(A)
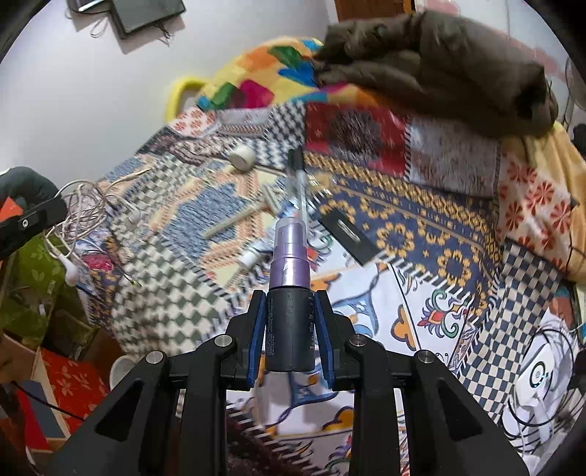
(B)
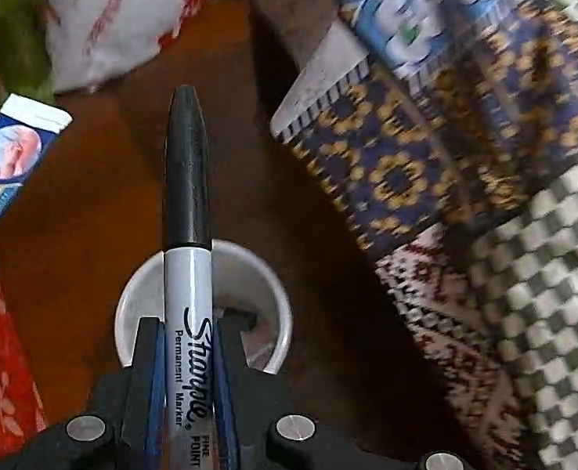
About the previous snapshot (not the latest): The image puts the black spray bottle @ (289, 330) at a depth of 10.0 cm.
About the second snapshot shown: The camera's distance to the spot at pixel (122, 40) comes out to 79.8 cm.
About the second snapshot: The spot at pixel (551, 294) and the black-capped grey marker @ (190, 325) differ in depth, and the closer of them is the black-capped grey marker @ (190, 325).
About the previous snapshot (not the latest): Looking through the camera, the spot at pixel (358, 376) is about 6.2 cm away.
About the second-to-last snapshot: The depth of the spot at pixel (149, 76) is 80.2 cm.
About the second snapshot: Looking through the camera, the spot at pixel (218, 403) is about 9.1 cm away.
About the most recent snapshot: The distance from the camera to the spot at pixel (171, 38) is 88.5 cm.
